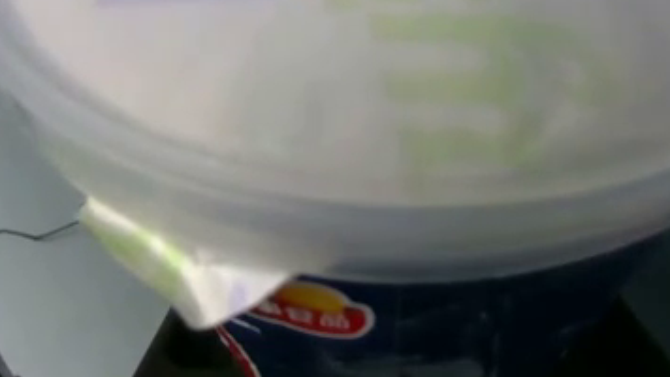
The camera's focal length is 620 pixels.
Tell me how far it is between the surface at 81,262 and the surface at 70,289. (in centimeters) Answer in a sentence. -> Measured point to point, the surface at 81,262 and the surface at 70,289 are 7 cm apart.
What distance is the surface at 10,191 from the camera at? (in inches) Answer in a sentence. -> The z-distance from the camera to the surface at 10,191 is 64 in.
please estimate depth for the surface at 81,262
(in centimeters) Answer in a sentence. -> The range from the camera to the surface at 81,262 is 150 cm.
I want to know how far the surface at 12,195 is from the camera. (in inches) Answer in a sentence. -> Measured from the camera, the surface at 12,195 is 64 in away.
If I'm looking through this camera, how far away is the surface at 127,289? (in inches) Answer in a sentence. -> Seen from the camera, the surface at 127,289 lies at a depth of 56 in.
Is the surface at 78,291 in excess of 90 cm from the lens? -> Yes
